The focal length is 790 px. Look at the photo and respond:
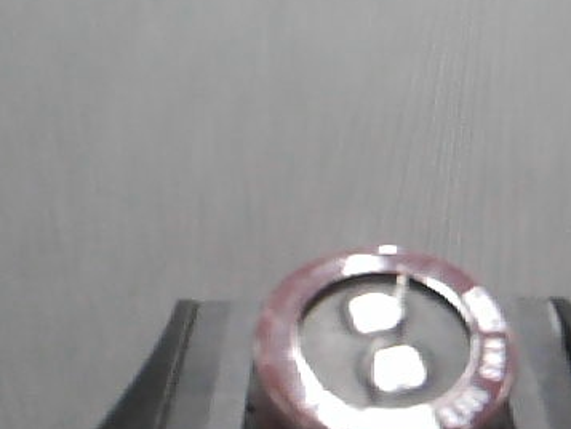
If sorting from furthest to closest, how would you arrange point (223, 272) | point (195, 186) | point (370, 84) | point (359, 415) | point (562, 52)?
point (562, 52) → point (370, 84) → point (195, 186) → point (223, 272) → point (359, 415)

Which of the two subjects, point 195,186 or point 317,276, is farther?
point 195,186

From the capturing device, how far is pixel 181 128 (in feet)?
0.792

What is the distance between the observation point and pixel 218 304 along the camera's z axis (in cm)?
10.7

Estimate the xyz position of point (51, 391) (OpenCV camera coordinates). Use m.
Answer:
(-0.046, 0.035, 0.167)

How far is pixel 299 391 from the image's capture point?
88 mm

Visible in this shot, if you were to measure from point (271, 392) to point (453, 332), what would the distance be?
0.075ft

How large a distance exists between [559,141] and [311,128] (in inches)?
3.16

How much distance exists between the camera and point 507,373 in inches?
3.52

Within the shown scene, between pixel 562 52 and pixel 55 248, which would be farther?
pixel 562 52

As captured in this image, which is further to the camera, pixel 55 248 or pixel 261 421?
pixel 55 248

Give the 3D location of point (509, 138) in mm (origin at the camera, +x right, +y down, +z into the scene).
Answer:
(71, -24, 245)

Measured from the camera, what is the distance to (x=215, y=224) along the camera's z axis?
0.684ft

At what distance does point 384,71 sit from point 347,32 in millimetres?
30

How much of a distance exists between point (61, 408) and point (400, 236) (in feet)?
0.298

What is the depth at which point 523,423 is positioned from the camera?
90 millimetres

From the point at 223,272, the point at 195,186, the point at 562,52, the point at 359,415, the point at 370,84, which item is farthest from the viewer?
the point at 562,52

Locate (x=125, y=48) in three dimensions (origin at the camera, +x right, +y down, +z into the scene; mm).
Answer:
(-55, -57, 276)

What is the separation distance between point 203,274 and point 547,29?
0.192 m

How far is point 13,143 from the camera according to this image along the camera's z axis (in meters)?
0.232

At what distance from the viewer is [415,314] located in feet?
0.317

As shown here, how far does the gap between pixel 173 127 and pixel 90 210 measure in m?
0.043

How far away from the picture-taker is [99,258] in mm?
198
